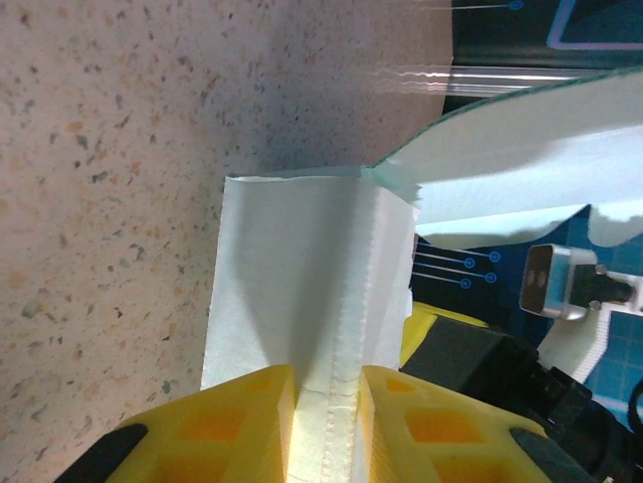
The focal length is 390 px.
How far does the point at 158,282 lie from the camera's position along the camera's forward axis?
107mm

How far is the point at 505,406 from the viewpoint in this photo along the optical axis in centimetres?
19.9

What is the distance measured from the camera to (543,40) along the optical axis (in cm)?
59.1

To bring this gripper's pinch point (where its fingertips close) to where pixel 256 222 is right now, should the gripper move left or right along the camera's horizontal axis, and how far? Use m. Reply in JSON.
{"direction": "left", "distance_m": 0.019}

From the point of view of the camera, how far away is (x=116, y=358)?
98mm

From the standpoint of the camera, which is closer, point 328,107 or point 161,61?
point 161,61

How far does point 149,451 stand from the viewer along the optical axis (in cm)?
5.7

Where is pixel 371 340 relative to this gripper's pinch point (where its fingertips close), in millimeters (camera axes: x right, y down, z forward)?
(11, -10, 2)

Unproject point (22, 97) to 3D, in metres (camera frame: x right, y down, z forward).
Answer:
(-0.053, -0.025, 0.068)

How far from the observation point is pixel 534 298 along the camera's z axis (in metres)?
0.225

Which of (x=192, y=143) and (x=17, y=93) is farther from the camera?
(x=192, y=143)

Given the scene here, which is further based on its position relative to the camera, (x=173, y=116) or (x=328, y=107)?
(x=328, y=107)

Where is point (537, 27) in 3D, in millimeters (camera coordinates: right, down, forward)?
(317, -313, 568)

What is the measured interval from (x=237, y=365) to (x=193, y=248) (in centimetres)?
3.8

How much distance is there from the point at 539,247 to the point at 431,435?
0.200 m

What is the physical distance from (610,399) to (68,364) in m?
0.731

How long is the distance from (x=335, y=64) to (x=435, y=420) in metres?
0.175

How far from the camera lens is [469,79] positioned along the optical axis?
2.297 ft

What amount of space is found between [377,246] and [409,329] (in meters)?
0.138

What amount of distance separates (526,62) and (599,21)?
0.410 ft

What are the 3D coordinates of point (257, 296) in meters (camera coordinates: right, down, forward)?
(-0.017, 0.015, 0.103)

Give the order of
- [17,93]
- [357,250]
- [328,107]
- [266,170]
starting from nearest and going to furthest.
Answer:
[17,93] < [357,250] < [266,170] < [328,107]

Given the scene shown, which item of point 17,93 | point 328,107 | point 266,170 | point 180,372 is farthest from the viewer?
point 328,107

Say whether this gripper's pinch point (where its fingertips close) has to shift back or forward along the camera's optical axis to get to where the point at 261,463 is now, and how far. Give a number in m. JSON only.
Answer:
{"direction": "back", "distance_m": 0.037}

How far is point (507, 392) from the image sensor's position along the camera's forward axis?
20.7cm

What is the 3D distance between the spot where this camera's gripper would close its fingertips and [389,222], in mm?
42

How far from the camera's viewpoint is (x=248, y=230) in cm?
10.5
